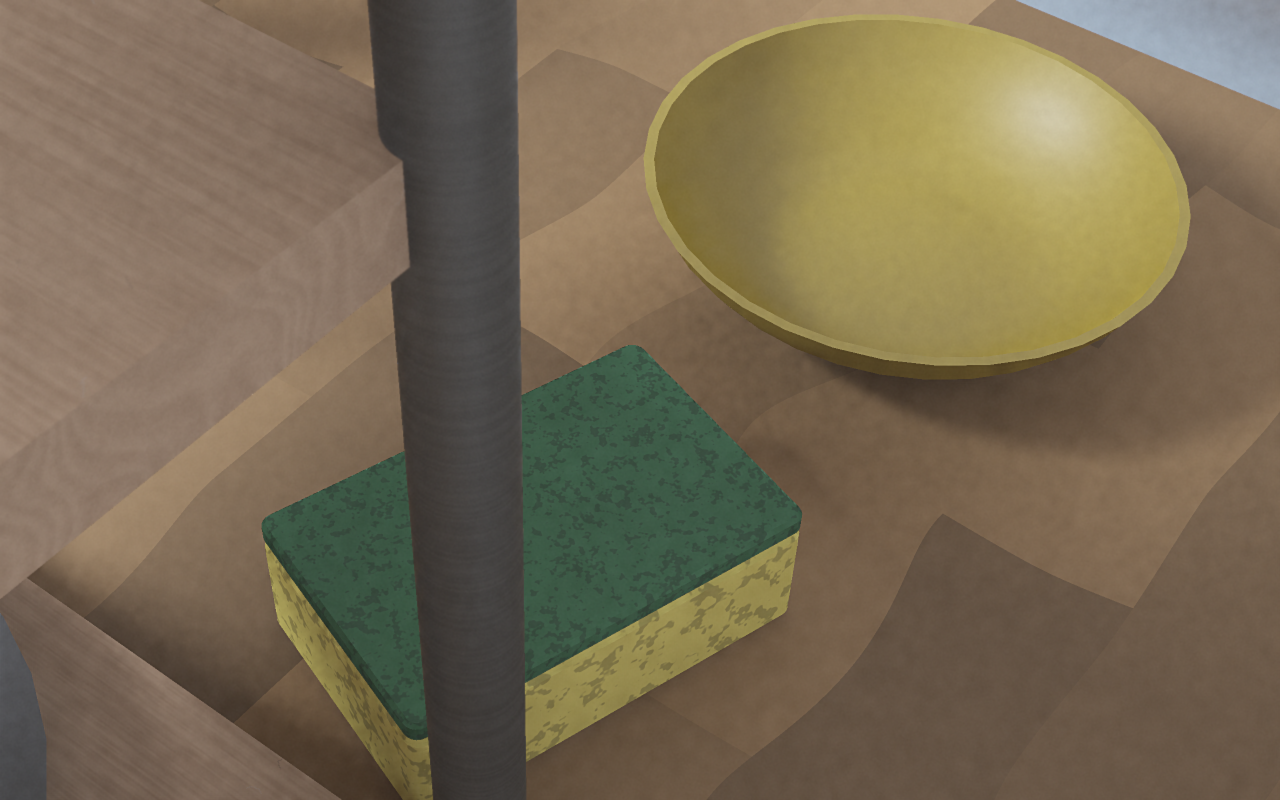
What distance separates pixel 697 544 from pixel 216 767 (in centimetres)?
11.8

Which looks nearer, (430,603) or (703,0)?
(430,603)

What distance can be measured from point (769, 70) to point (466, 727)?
30.4cm

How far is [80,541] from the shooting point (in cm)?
46.2

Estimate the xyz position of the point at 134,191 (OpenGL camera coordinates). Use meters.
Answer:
(-0.061, 0.025, -0.221)

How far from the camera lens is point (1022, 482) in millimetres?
488

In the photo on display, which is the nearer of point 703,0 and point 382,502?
point 382,502

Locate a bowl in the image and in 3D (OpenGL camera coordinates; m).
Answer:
[916,195], at (0.085, 0.063, -0.563)

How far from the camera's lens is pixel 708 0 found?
638 millimetres

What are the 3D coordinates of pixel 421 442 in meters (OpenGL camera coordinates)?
(-0.032, -0.006, -0.265)

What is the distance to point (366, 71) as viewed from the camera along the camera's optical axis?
1.975 ft

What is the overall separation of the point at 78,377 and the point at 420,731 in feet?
0.653

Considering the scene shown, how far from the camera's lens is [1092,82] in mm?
553

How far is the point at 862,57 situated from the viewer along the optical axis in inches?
22.61

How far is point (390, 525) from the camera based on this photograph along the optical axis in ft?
1.378

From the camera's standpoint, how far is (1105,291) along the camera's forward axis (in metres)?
0.517

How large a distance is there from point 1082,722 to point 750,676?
80mm

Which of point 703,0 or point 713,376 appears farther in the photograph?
point 703,0
